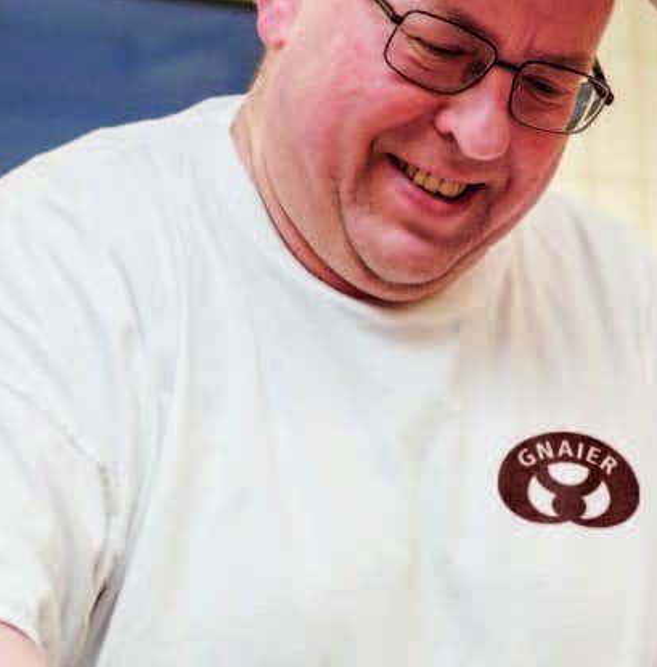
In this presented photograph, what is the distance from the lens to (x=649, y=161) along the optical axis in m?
5.06

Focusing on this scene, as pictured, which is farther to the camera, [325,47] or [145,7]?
[145,7]

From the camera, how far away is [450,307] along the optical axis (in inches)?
67.6

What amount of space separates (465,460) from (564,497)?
0.08 m

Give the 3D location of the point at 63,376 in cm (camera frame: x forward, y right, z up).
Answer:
(154, -17, -3)

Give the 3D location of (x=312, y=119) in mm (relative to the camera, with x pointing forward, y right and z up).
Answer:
(1610, -10, 139)

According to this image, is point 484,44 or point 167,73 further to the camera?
point 167,73

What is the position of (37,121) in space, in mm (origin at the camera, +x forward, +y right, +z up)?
(4938, -578, 421)

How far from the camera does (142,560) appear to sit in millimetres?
1548

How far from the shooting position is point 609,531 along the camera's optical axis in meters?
1.68

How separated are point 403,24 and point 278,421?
0.27m

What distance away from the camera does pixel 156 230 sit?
166cm

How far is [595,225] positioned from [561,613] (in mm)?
377

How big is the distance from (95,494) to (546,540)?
32 centimetres

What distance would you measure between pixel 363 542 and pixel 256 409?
0.11 metres

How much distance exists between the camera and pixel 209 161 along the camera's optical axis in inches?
68.1

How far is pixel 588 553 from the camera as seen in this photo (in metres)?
1.67

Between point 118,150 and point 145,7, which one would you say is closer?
point 118,150

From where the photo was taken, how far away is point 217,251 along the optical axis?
5.49 feet

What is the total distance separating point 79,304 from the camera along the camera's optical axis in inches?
62.2

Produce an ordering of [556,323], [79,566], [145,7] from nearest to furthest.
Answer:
1. [79,566]
2. [556,323]
3. [145,7]

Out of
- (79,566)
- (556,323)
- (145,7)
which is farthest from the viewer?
(145,7)

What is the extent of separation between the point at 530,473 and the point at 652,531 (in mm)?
105
